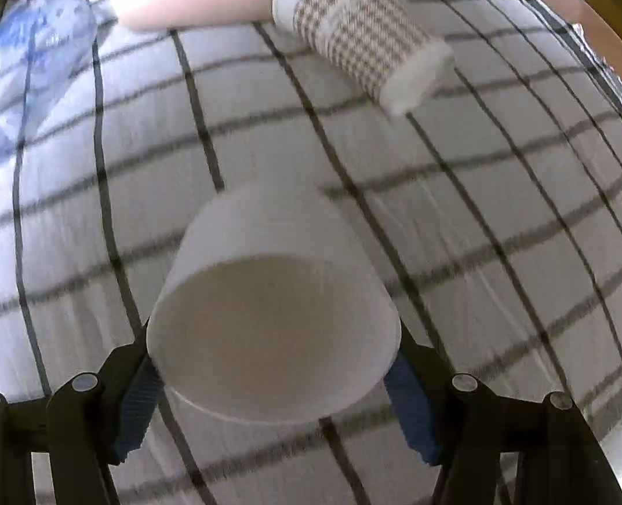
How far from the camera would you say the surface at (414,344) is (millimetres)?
94

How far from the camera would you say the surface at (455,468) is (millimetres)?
54

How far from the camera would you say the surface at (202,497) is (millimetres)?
123

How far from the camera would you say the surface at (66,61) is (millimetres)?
165

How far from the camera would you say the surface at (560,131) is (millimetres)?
201

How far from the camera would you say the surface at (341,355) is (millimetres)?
92

